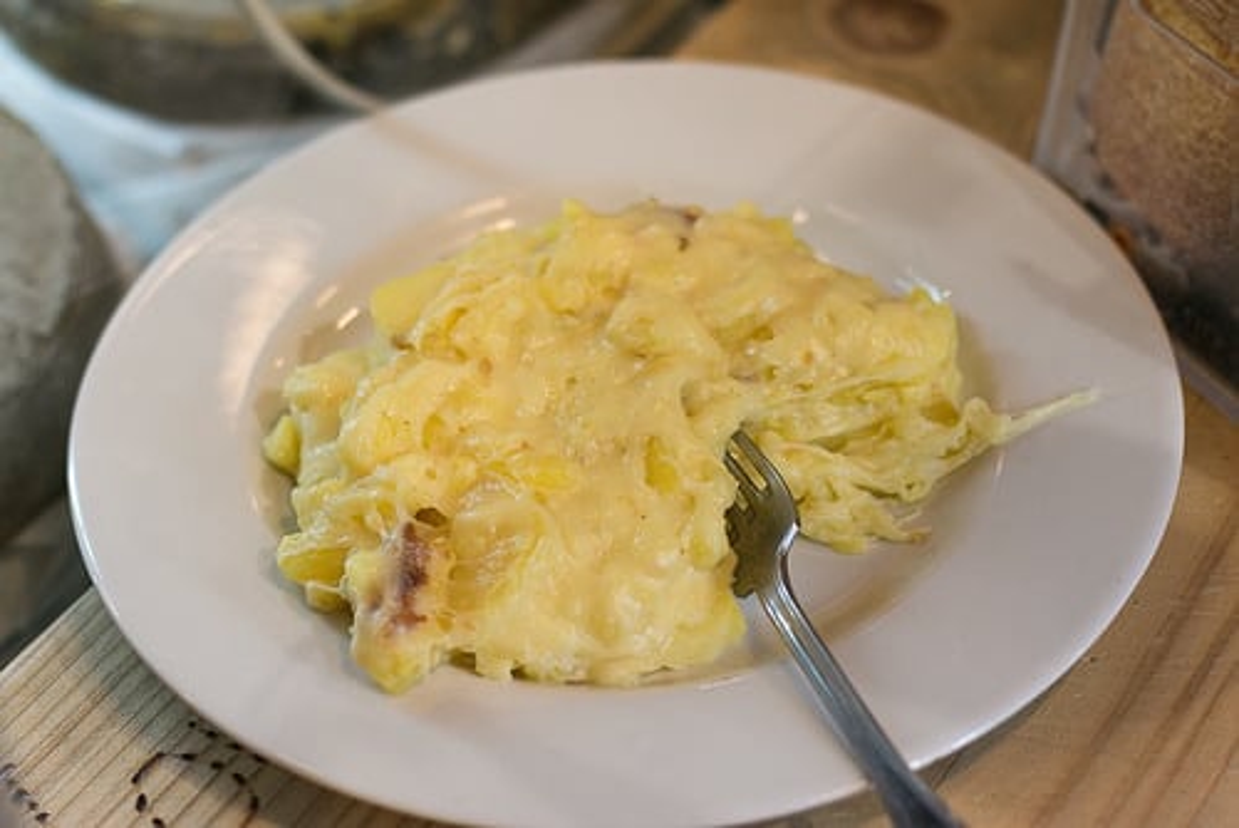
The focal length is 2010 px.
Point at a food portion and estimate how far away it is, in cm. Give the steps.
Position in the image: (605, 442)
Endpoints: (278, 546), (955, 338)
Span in the image = √((955 − 278)² + (546 − 338)²) = 708 px
Real span ≈ 16.0 cm
Distance from the camera = focal length × real span / span in the image = 2010 × 16.0 / 708 = 45.4 cm
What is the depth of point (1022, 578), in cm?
43.0
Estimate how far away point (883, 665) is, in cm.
41.8
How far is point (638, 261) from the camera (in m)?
0.483
